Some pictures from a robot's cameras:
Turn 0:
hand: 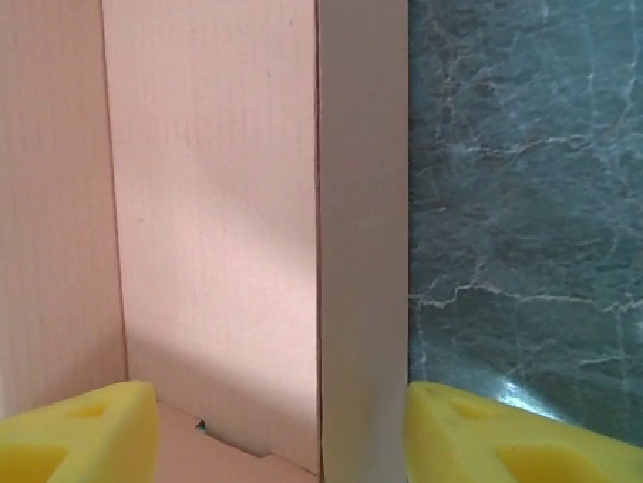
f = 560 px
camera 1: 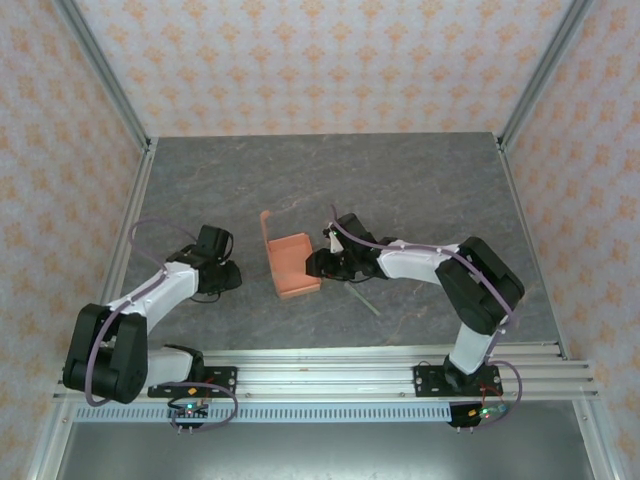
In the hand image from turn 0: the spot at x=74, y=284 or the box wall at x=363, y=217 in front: The box wall at x=363, y=217.
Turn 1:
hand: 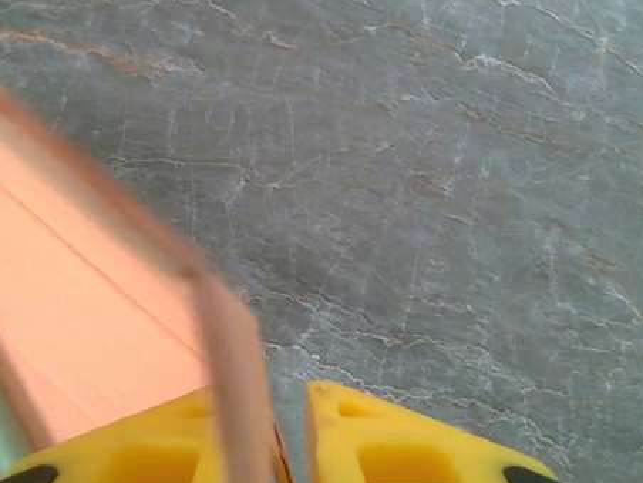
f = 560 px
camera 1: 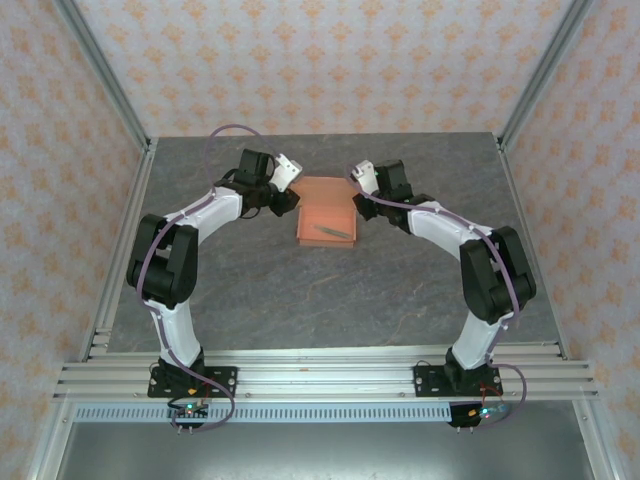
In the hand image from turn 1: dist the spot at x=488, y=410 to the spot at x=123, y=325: 133 mm.
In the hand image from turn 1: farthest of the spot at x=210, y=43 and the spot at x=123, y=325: The spot at x=210, y=43.
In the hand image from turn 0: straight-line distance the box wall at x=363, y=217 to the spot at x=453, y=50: 35 mm.
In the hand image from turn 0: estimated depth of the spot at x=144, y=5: 146 mm.
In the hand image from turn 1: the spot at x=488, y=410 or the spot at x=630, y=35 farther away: The spot at x=630, y=35.
